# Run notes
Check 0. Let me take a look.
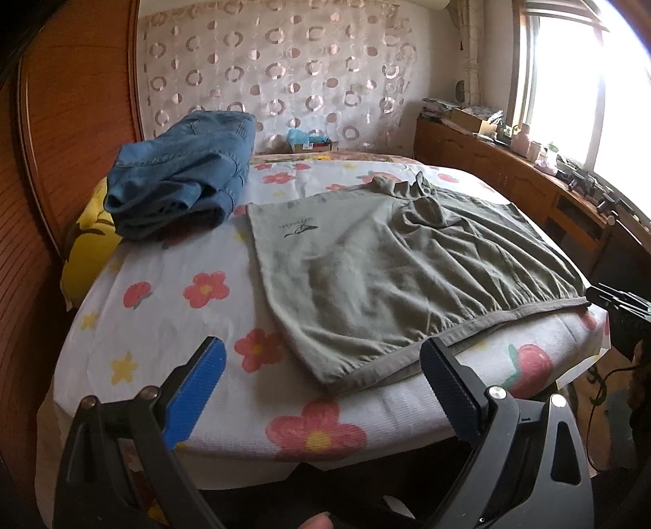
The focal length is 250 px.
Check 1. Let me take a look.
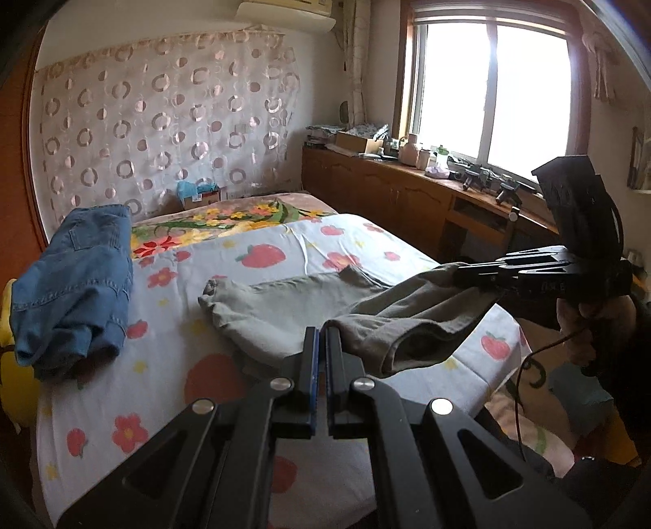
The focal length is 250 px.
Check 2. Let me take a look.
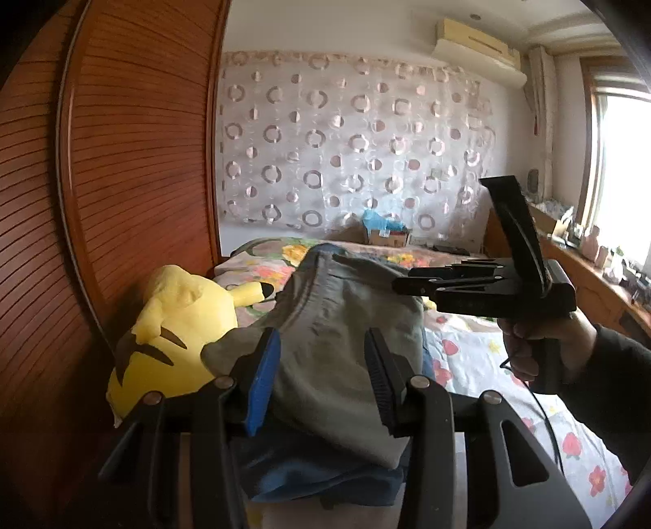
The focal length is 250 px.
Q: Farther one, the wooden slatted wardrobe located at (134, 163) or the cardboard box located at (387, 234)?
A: the cardboard box
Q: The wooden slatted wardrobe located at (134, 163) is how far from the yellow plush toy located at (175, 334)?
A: approximately 18.2 in
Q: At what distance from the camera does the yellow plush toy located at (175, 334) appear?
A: approximately 15.6 in
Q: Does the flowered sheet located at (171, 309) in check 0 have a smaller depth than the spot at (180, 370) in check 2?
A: yes
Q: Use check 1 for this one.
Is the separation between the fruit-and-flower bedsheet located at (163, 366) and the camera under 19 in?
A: yes
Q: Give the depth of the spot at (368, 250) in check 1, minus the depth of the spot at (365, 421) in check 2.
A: 12.8 in
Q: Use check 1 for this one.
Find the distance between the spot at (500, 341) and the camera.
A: approximately 11.0 in
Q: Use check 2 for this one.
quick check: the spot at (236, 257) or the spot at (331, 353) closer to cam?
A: the spot at (331, 353)
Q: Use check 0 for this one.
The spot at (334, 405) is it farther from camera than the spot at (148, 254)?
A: no
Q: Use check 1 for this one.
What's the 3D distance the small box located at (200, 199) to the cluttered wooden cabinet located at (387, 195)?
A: approximately 53.9 in
